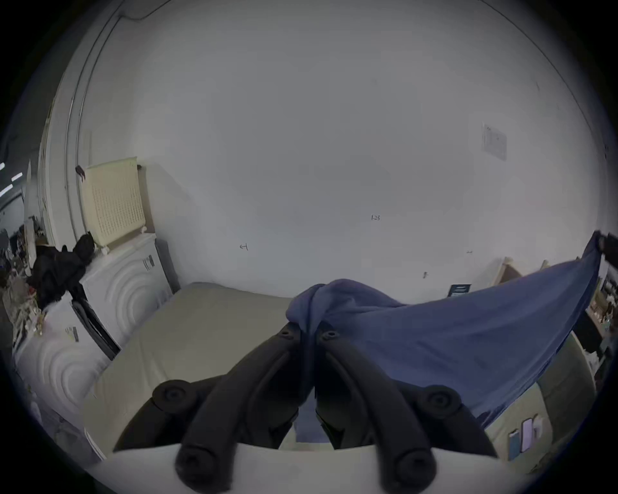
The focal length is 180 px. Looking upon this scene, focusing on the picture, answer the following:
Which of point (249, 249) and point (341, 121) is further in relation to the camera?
point (249, 249)

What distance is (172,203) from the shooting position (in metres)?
0.878

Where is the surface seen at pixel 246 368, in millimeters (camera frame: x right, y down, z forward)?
(-26, 51, 63)

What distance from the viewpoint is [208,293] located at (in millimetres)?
926

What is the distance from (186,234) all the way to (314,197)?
0.805 meters

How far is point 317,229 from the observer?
0.828 metres

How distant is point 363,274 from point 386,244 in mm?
194

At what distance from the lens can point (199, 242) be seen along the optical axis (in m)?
0.955

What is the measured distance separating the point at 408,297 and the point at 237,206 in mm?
1030

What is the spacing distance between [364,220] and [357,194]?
0.119m

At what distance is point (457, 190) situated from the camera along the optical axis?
0.647 metres

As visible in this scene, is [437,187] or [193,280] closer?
[437,187]

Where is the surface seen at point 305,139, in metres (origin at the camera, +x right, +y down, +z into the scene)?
(-0.017, -0.453, 0.673)

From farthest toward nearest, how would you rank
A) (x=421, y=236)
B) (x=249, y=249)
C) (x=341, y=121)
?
(x=249, y=249) → (x=421, y=236) → (x=341, y=121)

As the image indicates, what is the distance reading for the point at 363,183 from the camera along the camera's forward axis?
717 millimetres

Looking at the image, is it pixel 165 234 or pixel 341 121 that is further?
pixel 165 234

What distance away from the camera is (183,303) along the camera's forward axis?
2.680ft

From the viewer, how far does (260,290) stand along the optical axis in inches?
40.06

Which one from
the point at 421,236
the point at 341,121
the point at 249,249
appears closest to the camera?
the point at 341,121

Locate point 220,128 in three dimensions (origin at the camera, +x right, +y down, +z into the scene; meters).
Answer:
(-0.424, -0.569, 0.683)

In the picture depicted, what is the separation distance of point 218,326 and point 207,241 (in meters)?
0.484

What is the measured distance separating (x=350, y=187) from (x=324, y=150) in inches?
7.46

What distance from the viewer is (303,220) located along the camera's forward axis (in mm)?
820
